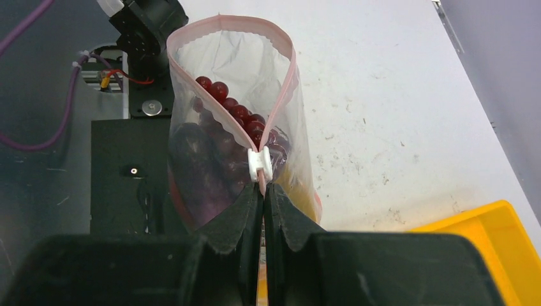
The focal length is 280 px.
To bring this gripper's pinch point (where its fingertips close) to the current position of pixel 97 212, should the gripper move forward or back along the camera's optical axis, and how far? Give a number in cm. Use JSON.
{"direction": "forward", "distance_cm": 22.4}

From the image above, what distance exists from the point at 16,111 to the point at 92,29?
7.13 inches

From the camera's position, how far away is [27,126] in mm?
392

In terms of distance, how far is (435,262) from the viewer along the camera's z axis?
32mm

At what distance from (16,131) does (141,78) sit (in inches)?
7.33

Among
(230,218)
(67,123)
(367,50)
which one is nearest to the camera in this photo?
(230,218)

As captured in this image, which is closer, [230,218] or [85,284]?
[85,284]

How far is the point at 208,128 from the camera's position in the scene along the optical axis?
16.5cm

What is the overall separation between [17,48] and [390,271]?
1.953 ft

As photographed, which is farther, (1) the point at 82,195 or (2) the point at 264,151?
(1) the point at 82,195

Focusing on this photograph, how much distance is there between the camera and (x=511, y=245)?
1.628 feet

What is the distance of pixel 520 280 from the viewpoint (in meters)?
0.491

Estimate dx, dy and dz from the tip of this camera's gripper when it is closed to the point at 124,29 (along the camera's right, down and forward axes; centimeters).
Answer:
(-18.5, -17.9, 20.7)

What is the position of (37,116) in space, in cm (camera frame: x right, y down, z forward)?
(-33.9, -5.3, 40.1)

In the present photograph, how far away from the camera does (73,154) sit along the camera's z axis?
1.292 ft

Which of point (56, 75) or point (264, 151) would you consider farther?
point (56, 75)

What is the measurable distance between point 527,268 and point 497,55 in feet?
1.609

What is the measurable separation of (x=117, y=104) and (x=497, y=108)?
0.839m

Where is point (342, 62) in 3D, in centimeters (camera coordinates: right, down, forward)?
(16.1, -19.5, 60.0)

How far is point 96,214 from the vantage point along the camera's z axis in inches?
14.65

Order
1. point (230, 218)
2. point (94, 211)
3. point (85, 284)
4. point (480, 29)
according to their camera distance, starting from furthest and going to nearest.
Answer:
1. point (480, 29)
2. point (94, 211)
3. point (230, 218)
4. point (85, 284)

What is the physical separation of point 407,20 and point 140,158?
73.0cm

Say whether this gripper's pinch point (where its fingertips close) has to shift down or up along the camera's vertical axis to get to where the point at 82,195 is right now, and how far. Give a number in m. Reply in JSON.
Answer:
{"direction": "down", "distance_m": 0.041}

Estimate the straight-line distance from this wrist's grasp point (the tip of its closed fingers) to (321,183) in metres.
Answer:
0.348

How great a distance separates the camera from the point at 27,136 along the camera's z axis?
1.272ft

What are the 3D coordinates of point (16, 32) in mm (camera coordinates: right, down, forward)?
(-401, -192, 437)

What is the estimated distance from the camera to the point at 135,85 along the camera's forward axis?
0.445 meters
